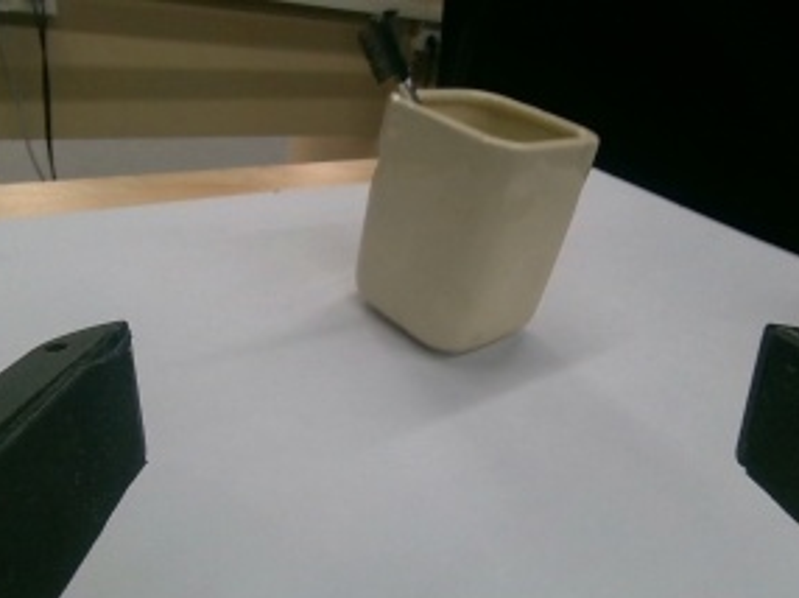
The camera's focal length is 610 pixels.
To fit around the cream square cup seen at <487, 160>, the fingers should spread 3.7 in.
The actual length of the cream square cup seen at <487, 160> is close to 5.3 in.
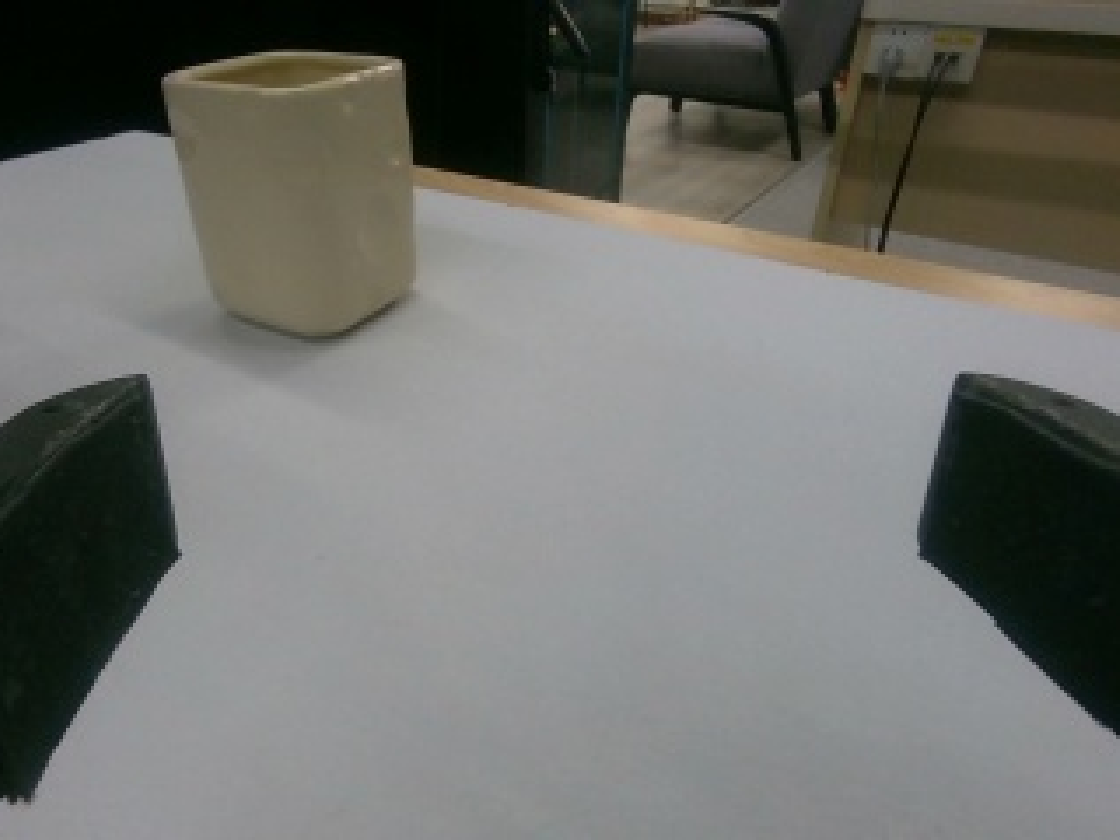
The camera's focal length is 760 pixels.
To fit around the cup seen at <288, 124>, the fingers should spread 3.8 in.
